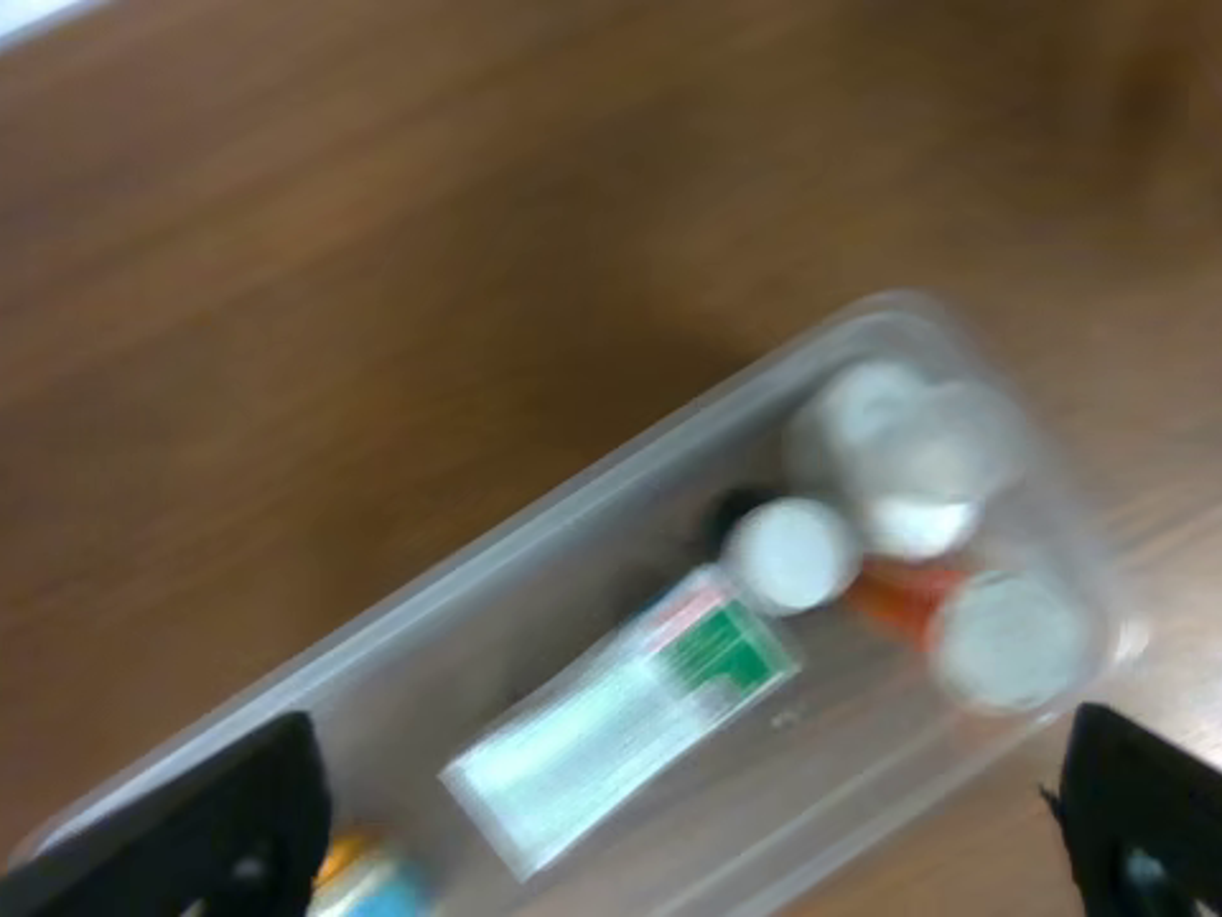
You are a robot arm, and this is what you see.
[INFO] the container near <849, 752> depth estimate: 0.335 m
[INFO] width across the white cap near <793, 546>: 0.032 m
